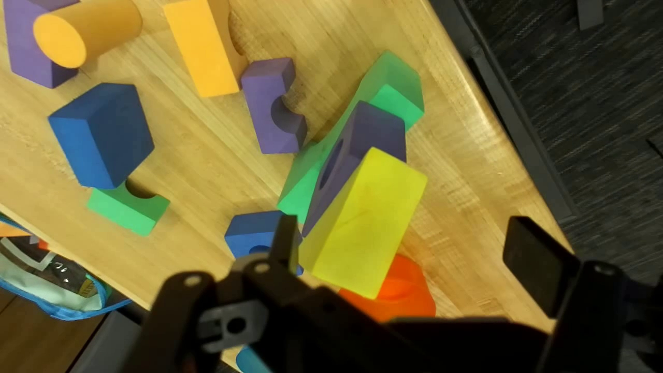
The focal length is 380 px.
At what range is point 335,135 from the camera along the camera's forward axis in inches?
11.79

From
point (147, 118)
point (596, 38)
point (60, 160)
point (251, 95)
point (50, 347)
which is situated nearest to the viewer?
point (251, 95)

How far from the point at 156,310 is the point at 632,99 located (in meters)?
1.621

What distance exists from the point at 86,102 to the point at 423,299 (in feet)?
1.410

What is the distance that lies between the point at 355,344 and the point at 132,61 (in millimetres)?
375

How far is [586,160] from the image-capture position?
147.5cm

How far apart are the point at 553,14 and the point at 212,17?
123.2cm

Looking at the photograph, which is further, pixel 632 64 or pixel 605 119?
pixel 605 119

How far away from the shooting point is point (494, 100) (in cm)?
136.5

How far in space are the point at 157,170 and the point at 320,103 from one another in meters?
0.216

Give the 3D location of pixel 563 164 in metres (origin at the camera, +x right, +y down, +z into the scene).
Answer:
(0.920, -0.088, 1.507)

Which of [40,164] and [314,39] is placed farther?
[40,164]

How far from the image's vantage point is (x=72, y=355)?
2364mm

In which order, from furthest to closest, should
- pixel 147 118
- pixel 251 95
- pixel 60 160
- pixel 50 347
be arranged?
pixel 50 347, pixel 60 160, pixel 147 118, pixel 251 95

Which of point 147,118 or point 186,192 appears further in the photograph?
point 186,192

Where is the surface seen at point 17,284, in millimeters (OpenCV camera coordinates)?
(-670, 208, 810)

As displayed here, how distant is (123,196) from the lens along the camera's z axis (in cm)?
43.3

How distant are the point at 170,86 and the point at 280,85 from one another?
0.426 ft

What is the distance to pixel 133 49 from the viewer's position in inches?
13.91

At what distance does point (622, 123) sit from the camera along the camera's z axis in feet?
4.413

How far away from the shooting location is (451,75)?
0.327 m

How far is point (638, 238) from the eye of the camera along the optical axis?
1687 mm

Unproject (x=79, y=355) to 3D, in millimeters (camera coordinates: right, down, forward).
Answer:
(-1613, 1078, 2428)
